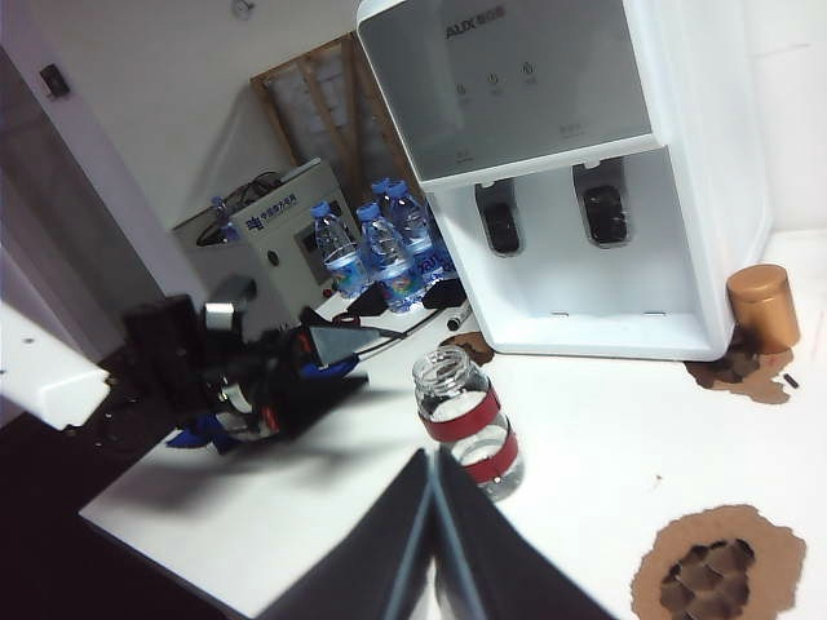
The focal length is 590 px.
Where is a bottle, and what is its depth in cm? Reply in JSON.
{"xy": [337, 246], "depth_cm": 98.6}
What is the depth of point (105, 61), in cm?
222.7
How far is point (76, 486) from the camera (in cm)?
256.4
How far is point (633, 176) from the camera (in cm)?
47.9
